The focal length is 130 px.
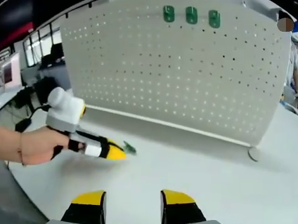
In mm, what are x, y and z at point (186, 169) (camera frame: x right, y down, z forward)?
(86, 126, 275)

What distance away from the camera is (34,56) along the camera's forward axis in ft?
12.803

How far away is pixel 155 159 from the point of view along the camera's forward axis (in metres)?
0.299

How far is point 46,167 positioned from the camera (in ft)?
0.822

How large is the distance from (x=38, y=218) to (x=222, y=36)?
554 millimetres

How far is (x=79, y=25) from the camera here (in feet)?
1.085

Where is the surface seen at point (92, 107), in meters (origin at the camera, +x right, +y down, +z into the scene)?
(-0.223, -0.024, 0.499)

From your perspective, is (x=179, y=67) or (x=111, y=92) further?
(x=111, y=92)

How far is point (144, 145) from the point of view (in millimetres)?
340

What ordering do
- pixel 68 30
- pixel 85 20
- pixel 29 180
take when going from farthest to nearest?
pixel 68 30
pixel 85 20
pixel 29 180

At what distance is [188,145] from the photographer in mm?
341

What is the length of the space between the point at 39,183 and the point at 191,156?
382 millimetres

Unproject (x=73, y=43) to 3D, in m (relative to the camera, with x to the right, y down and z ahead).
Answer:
(-0.253, -0.254, 0.373)

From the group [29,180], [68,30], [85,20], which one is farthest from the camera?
[68,30]

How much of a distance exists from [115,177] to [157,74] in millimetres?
270

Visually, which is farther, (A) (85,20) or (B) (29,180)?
(A) (85,20)

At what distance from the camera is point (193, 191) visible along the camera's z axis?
22.8 cm

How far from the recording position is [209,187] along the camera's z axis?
0.761 feet

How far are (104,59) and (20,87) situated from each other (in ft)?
2.079

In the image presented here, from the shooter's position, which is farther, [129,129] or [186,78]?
[129,129]

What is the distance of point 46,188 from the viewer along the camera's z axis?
201 mm

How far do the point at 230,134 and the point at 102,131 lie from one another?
38.6 centimetres

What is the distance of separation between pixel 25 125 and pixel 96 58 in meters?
0.409
